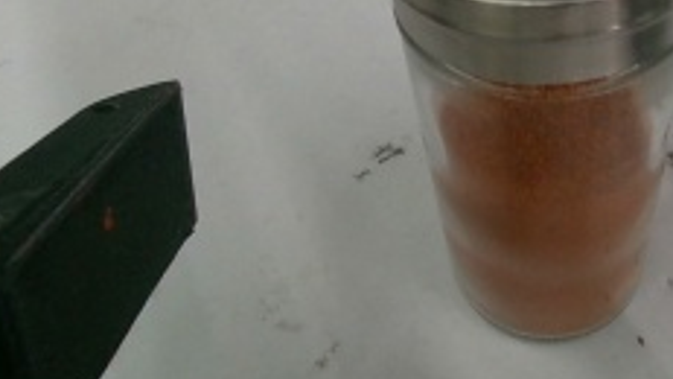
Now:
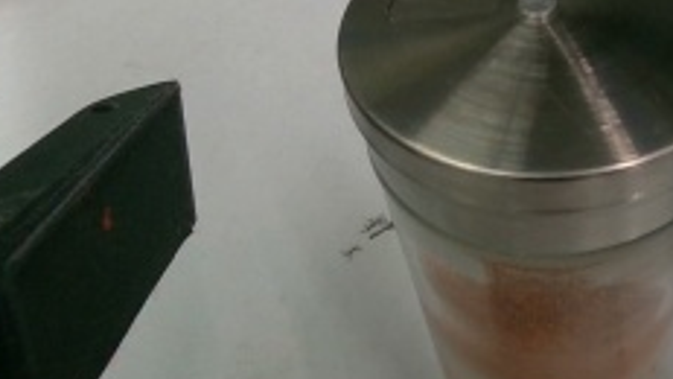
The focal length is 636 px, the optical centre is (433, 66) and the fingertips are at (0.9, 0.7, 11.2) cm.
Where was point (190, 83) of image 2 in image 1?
[200, 37]
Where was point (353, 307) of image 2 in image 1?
[367, 220]
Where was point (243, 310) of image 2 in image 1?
[263, 227]
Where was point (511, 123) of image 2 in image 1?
out of view
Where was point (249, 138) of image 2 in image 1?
[260, 81]
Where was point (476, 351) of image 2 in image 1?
[487, 211]
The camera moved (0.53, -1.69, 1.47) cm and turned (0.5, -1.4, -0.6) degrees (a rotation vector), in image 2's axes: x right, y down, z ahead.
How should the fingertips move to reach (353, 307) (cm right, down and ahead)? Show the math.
Same point in image 1: (367, 220)
Lens distortion: small
Corrected for the turn = (367, 220) rotated by (-0.5, 1.4, 0.6) degrees = (381, 225)
Disparity in y = 225 - 307 = -82 px
Pixels from centre = 225 - 66 = 159 px
Depth = (focal length * move down - pixels from centre * move ahead) / disparity = (636 * (-1.69) - 159 * 1.47) / (-82) = (-1074.84 - 233.73) / (-82) = -1308.57 / (-82) = 16.0 cm
Right of the camera = (x - centre x) * depth / focal length = (353 - 433) * 16.0 / 636 = -2.0 cm
Down from the camera = (y - centre y) * depth / focal length = (307 - 66) * 16.0 / 636 = 6.1 cm
Offset = (right, down, depth) - fingertips = (-2.0, 6.1, 16.0) - (0.9, 0.7, 11.2) = (-2.9, 5.4, 4.8) cm
Between the fingers? no
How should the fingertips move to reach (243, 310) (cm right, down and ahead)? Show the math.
Same point in image 1: (263, 227)
Lens distortion: small
Corrected for the turn = (263, 227) rotated by (-0.5, 1.4, 0.6) degrees = (277, 230)
Disparity in y = 230 - 310 = -80 px
Pixels from centre = 230 - 66 = 164 px
Depth = (focal length * move down - pixels from centre * move ahead) / disparity = (636 * (-1.69) - 164 * 1.47) / (-80) = (-1074.84 - 241.08) / (-80) = -1315.92 / (-80) = 16.4 cm
Right of the camera = (x - centre x) * depth / focal length = (243 - 433) * 16.4 / 636 = -4.9 cm
Down from the camera = (y - centre y) * depth / focal length = (310 - 66) * 16.4 / 636 = 6.3 cm
Offset = (right, down, depth) - fingertips = (-4.9, 6.3, 16.4) - (0.9, 0.7, 11.2) = (-5.8, 5.6, 5.2) cm
Between the fingers? no
